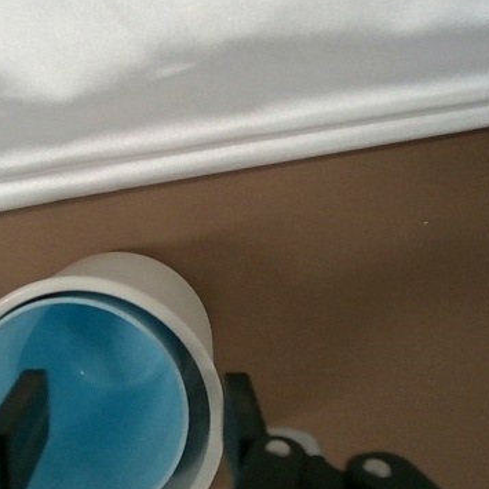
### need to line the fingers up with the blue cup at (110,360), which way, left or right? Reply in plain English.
From the hand's current position, the blue cup at (110,360) is to the left.

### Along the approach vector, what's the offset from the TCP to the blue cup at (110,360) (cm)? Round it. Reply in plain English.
The forward distance from the fingertips along the tool axis to the blue cup at (110,360) is 8 cm.

